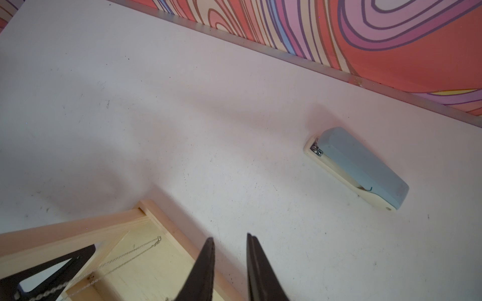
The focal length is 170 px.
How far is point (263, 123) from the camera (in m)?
0.315
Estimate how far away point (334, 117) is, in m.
0.315
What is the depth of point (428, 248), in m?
0.266
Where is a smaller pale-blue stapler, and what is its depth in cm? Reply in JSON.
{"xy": [335, 149], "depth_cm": 24.1}
